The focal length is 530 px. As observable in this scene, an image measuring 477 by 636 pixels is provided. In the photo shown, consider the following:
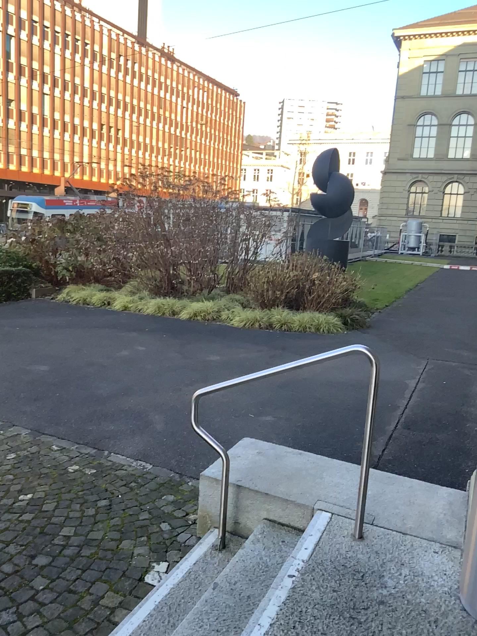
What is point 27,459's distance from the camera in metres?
4.17

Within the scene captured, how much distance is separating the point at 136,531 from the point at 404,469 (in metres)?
2.34

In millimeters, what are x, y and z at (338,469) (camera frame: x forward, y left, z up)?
(3400, -645, -1019)

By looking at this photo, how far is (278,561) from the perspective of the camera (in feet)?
8.62

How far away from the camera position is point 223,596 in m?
2.41

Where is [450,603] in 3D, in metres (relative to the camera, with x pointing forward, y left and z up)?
(2.23, -0.90, -1.24)

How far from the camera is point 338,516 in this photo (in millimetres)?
2857

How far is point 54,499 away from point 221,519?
126cm

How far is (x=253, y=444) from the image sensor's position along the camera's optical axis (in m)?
3.70

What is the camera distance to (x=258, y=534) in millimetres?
2920

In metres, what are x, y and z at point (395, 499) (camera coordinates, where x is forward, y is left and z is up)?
(3.08, -0.92, -1.10)

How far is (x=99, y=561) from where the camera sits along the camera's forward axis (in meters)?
2.99

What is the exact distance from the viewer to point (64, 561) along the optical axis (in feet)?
9.78

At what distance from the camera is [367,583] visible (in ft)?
7.68
